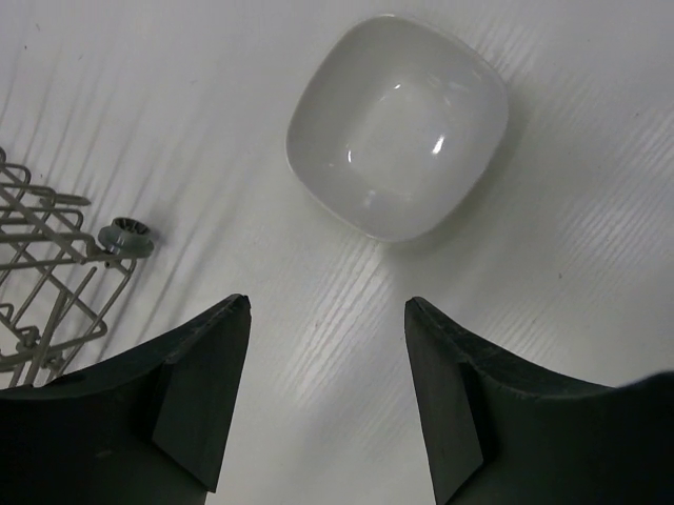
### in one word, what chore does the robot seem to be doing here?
dishes

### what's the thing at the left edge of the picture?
it's part of a grey wire rack, like one from a dishwasher.

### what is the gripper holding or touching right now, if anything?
nothing, it's open and empty

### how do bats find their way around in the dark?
most bats use echolocation, making high-pitched sounds and listening for the echoes.

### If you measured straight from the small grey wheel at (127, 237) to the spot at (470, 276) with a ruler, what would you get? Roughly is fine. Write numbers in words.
Twenty-two centimetres.

